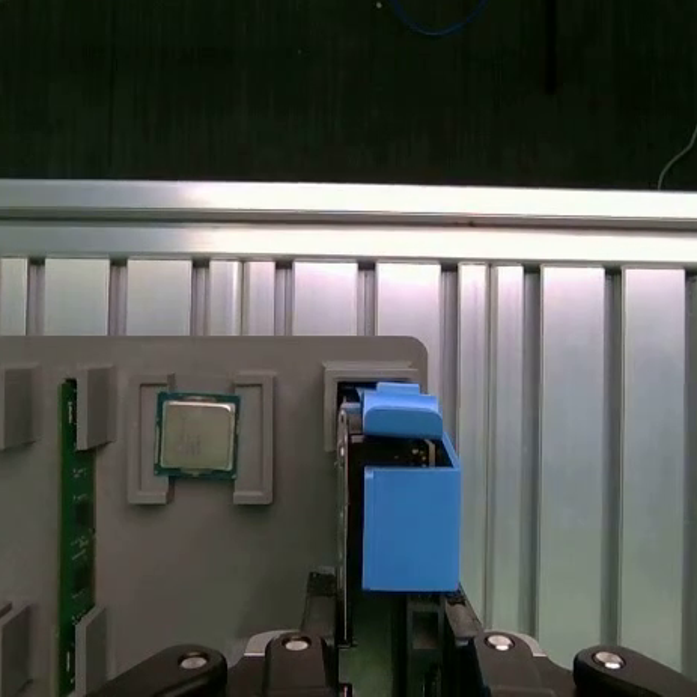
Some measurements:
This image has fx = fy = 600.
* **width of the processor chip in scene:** 3.5 centimetres
